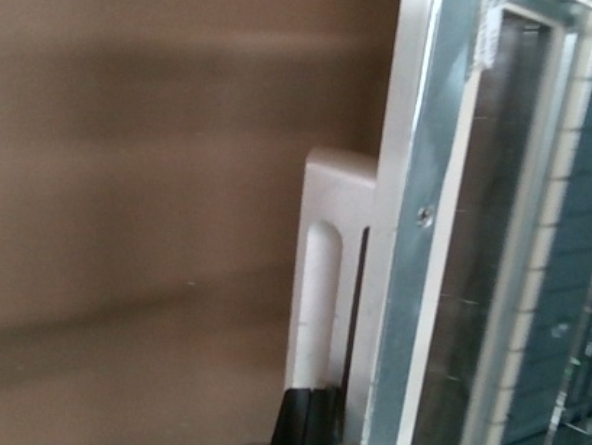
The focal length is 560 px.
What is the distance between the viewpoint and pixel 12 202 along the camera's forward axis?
0.634 feet

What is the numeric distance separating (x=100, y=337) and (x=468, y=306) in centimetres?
17.8

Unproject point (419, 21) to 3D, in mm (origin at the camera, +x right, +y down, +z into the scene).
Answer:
(26, -43, 116)

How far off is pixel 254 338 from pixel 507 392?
5.47 inches

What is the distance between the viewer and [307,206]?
0.163 meters

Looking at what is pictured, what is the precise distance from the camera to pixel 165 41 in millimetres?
197

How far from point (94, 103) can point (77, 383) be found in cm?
10.8

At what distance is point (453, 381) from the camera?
30.2cm

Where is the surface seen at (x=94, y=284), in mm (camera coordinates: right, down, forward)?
(-74, 23, 215)

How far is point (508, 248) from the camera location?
271 millimetres

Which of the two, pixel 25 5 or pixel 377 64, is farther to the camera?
pixel 377 64

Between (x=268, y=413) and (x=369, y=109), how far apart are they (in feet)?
0.500

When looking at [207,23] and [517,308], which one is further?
[517,308]

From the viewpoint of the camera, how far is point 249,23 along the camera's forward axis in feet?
0.678

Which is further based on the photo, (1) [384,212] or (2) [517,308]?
(2) [517,308]

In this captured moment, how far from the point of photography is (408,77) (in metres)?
0.120

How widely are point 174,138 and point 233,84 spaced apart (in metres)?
0.030

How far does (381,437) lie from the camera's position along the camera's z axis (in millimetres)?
145

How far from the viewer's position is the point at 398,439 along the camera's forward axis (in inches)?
5.92

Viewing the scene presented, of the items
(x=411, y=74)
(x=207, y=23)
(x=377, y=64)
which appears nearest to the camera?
(x=411, y=74)

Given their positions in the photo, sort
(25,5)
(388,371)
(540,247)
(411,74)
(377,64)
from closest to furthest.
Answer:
(411,74)
(388,371)
(25,5)
(377,64)
(540,247)

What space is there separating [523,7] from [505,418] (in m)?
0.211

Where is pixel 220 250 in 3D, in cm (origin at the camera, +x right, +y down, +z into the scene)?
(-3.0, 1.1, 23.3)
